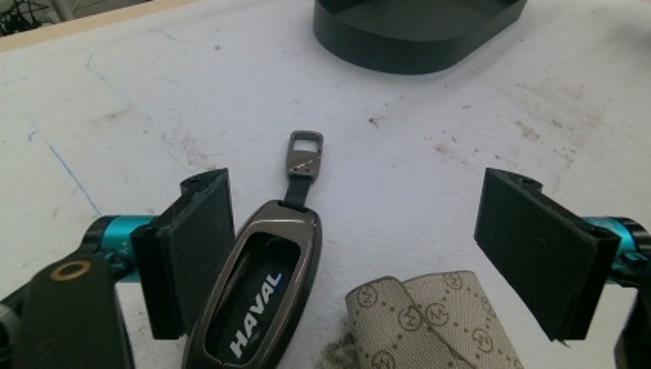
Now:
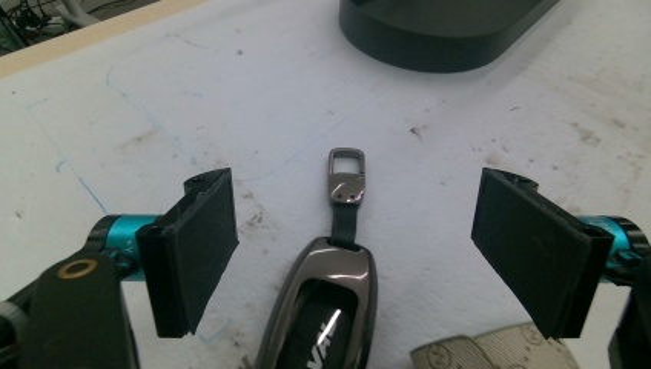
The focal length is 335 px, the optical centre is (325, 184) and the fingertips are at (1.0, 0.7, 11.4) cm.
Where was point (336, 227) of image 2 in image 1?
[289, 193]
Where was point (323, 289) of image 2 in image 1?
[269, 242]
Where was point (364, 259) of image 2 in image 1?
[311, 218]
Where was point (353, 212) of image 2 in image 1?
[307, 183]
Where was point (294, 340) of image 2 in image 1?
[239, 287]
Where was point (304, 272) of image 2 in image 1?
[253, 227]
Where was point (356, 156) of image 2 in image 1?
[316, 138]
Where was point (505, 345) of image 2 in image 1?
[428, 288]
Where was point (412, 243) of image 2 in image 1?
[360, 213]
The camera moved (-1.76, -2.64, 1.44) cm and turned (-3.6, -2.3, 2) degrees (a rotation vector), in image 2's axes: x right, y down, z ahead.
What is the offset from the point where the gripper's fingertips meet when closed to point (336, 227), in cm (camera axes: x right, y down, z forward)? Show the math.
Match in image 1: (289, 193)
Lens distortion: small
Without the rotation = (289, 193) rotated by (3.6, 2.3, -2) degrees = (303, 173)
Disparity in y = 173 - 227 = -54 px
Pixels from centre = 173 - 184 = -11 px
Depth = (focal length × move down - pixels from centre × move ahead) / disparity = (335 × (-2.64) - (-11) × 1.44) / (-54) = (-884.4 - (-15.84)) / (-54) = -868.56 / (-54) = 16.1 cm
Right of the camera = (x - centre x) × depth / focal length = (336 - 325) × 16.1 / 335 = 0.5 cm
Down from the camera = (y - centre y) × depth / focal length = (227 - 184) × 16.1 / 335 = 2.1 cm
Offset = (right, down, depth) - fingertips = (0.5, 2.1, 16.1) - (1.0, 0.7, 11.4) = (-0.5, 1.4, 4.7) cm
Would the fingertips close on that exact spot? no
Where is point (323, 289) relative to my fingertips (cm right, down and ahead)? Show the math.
Match in image 1: (269, 242)
Lens distortion: small
Without the rotation = (269, 242) rotated by (3.6, 2.3, -2) degrees = (285, 222)
Disparity in y = 222 - 289 = -67 px
Pixels from centre = 222 - 184 = 38 px
Depth = (focal length × move down - pixels from centre × move ahead) / disparity = (335 × (-2.64) - 38 × 1.44) / (-67) = (-884.4 - 54.72) / (-67) = -939.12 / (-67) = 14.0 cm
Right of the camera = (x - centre x) × depth / focal length = (323 - 325) × 14.0 / 335 = -0.1 cm
Down from the camera = (y - centre y) × depth / focal length = (289 - 184) × 14.0 / 335 = 4.4 cm
Offset = (right, down, depth) - fingertips = (-0.1, 4.4, 14.0) - (1.0, 0.7, 11.4) = (-1.1, 3.7, 2.6) cm
Would the fingertips close on that exact spot? no
